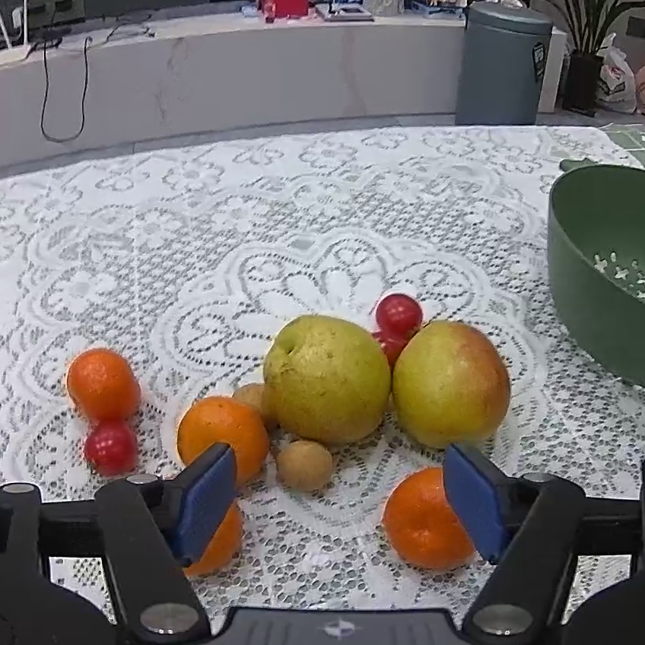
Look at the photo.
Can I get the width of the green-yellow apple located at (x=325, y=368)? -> around 2.5 inches
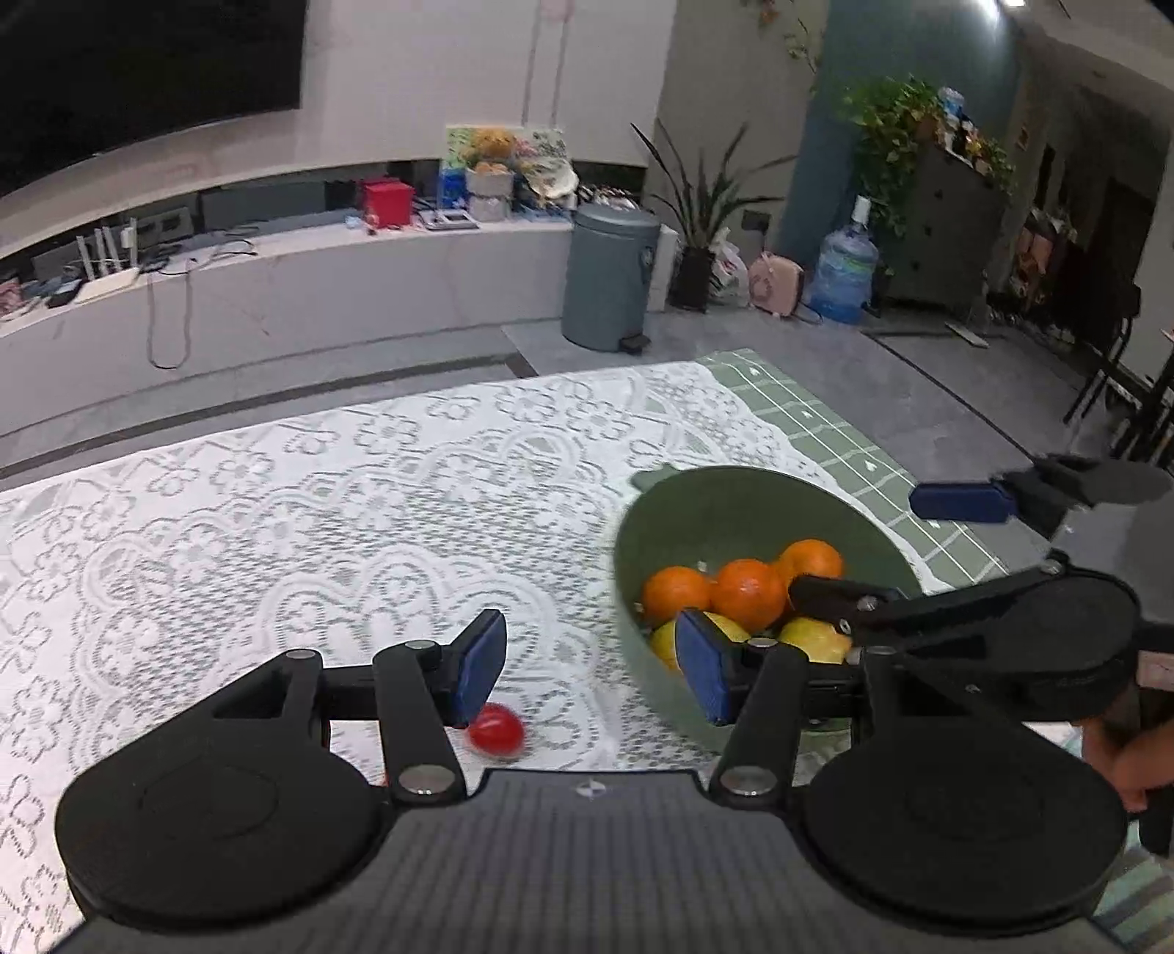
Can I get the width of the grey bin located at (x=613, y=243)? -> around 9.3 inches
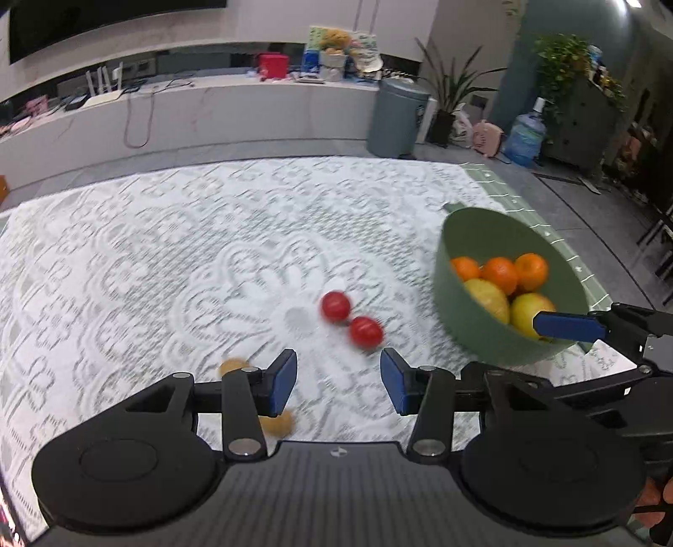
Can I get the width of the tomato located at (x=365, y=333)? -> around 1.2 inches
